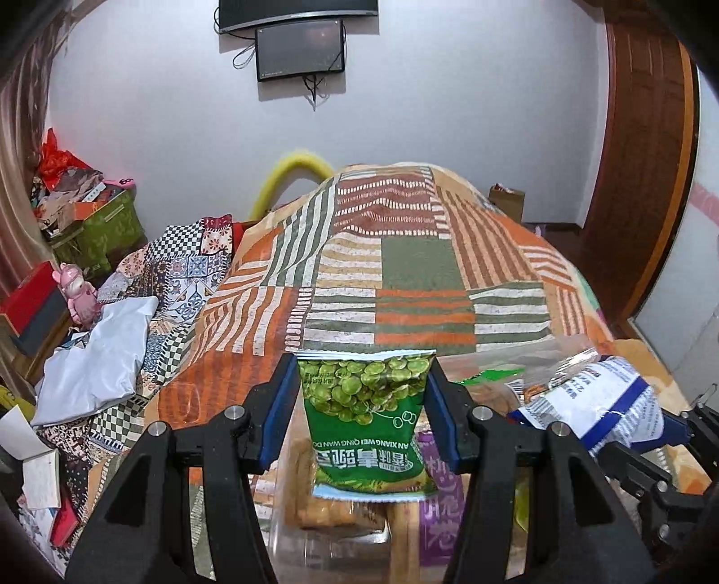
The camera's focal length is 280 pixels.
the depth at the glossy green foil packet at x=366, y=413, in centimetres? 10.2 centimetres
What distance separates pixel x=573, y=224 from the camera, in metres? 1.764 metres
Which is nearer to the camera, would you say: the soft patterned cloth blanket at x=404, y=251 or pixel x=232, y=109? The soft patterned cloth blanket at x=404, y=251
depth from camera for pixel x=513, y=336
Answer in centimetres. 29.1 centimetres
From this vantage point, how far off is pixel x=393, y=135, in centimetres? 125.7 centimetres
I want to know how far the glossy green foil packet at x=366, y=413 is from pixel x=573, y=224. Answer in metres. 2.508 metres
